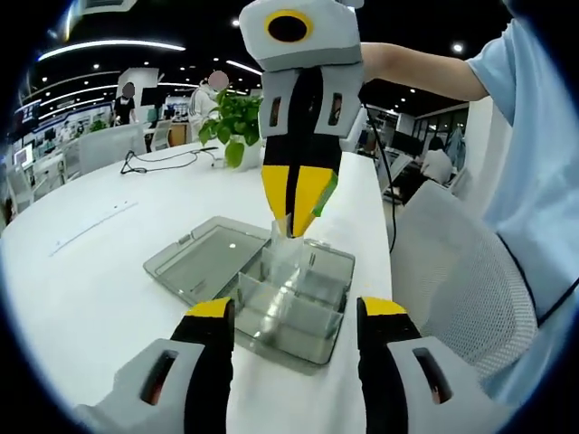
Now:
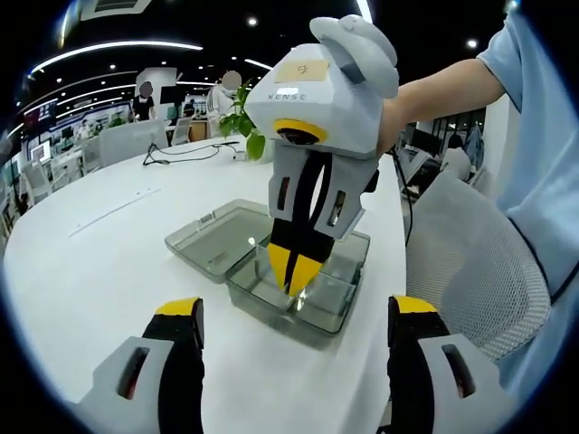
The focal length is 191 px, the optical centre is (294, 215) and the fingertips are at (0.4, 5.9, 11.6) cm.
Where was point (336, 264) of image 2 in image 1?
[321, 284]
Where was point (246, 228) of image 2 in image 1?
[225, 250]
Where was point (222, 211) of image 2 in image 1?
[200, 230]
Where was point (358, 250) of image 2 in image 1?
[343, 271]
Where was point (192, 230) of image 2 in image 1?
[170, 253]
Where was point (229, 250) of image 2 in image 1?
[207, 277]
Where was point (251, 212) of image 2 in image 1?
[229, 231]
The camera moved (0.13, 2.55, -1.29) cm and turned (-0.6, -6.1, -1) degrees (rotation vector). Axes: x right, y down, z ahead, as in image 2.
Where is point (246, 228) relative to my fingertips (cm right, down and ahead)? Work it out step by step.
Same point in image 1: (225, 250)
Lens distortion: too large to triangulate
Estimated depth ≈ 27.1 cm
Right of the camera ≈ -7.0 cm
Down from the camera ≈ 1.8 cm
From the fingertips = (right, down, depth) - fingertips = (-7.0, 1.8, 27.1) - (0.4, 5.9, 11.6) = (-7.4, -4.1, 15.5) cm
Would closing now pinch that exact spot? no
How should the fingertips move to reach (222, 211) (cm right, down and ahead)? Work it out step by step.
Same point in image 1: (200, 230)
Lens distortion: too large to triangulate
Estimated depth ≈ 29.8 cm
Right of the camera ≈ -11.9 cm
Down from the camera ≈ -0.8 cm
From the fingertips = (right, down, depth) - fingertips = (-11.9, -0.8, 29.8) - (0.4, 5.9, 11.6) = (-12.3, -6.7, 18.2) cm
Would closing now pinch that exact spot? no
